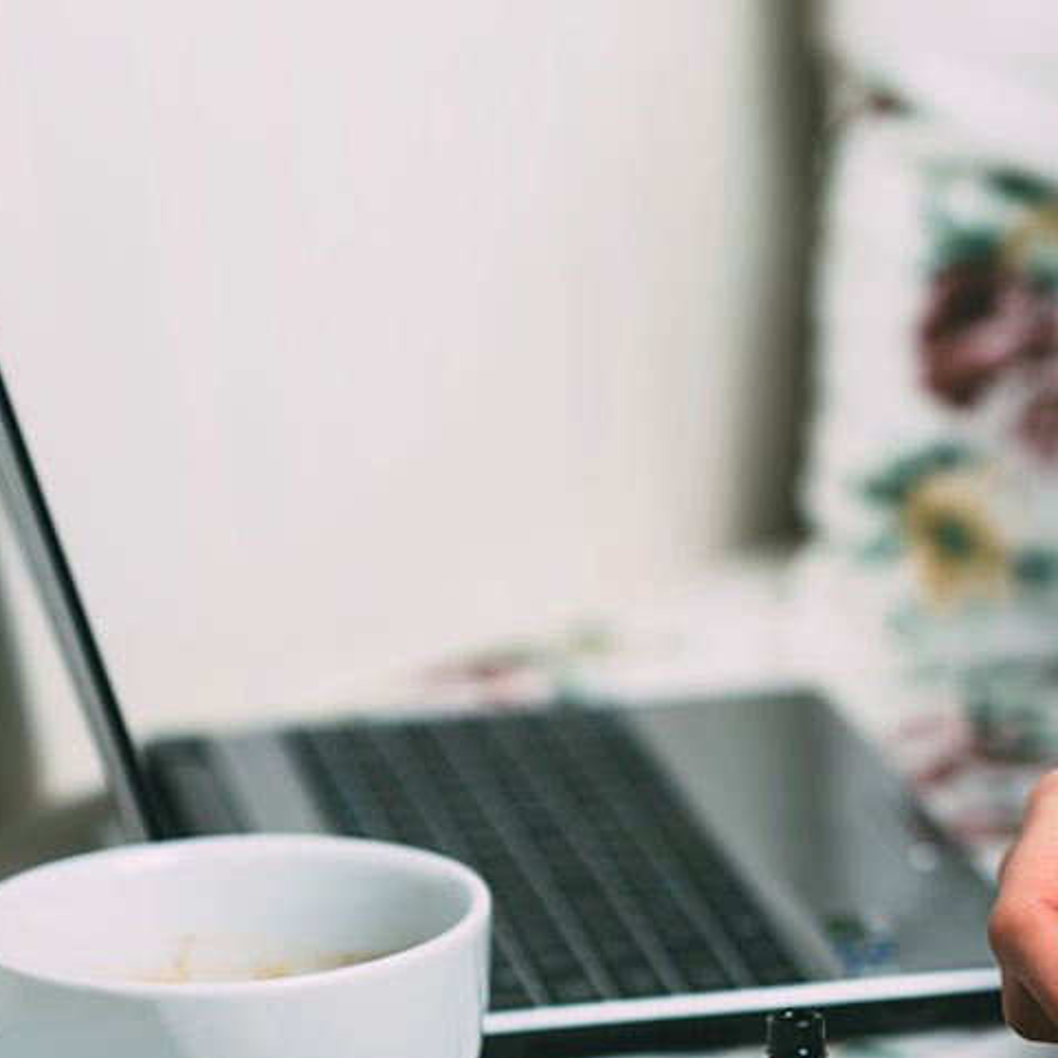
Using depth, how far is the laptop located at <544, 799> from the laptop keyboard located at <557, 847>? 2 inches
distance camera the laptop 44 inches
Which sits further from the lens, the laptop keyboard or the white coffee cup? the laptop keyboard
